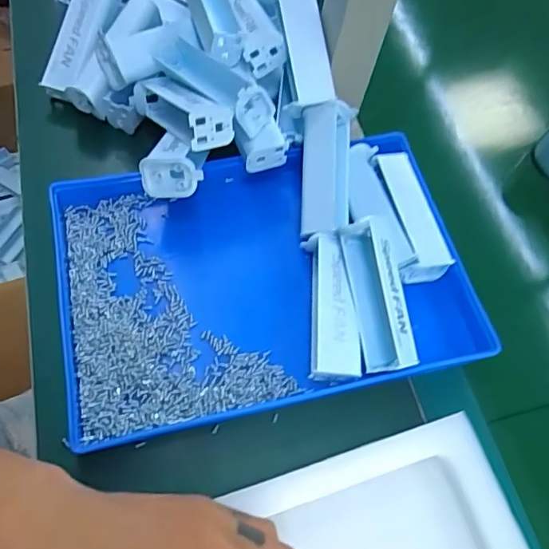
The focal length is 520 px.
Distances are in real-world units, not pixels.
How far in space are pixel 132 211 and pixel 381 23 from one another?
22.7cm

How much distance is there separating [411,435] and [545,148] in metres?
0.301

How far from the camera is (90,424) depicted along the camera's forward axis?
0.320 m

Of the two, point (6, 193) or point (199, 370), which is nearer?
point (199, 370)

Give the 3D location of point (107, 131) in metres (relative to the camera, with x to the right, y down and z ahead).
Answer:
(-0.141, -0.121, 0.432)

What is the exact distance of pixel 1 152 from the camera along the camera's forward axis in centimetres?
92.3

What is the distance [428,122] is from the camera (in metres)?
0.490

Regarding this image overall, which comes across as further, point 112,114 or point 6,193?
point 6,193

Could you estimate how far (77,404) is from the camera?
0.326 metres

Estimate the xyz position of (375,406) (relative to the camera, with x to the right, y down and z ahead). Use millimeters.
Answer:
(72, 94, 371)

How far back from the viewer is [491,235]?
0.442m

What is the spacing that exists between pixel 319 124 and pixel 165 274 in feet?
0.527

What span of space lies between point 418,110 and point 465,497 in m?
0.342

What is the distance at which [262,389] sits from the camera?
345mm

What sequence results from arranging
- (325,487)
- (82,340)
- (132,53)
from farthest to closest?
(132,53) > (82,340) > (325,487)

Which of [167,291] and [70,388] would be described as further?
[167,291]

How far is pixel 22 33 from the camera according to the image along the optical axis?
34.53 inches

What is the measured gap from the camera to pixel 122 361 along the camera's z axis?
341 mm

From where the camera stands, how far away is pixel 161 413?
32.8 centimetres

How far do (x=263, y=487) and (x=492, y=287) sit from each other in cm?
26.9

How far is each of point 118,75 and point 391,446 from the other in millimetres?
329

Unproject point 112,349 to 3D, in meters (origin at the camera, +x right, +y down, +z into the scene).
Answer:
(-0.107, 0.050, 0.342)

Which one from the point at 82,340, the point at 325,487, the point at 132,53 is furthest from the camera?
the point at 132,53
